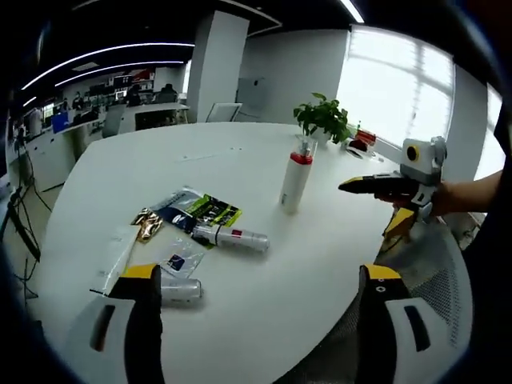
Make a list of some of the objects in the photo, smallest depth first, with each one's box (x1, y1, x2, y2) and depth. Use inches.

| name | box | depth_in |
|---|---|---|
| clear plastic packet | [160, 238, 206, 278] | 9.1 |
| gold foil wrapper | [131, 208, 163, 243] | 10.4 |
| green potted plant | [294, 93, 350, 146] | 35.3 |
| gray mesh chair | [206, 103, 242, 122] | 48.0 |
| gray mesh chair | [155, 90, 178, 104] | 112.2 |

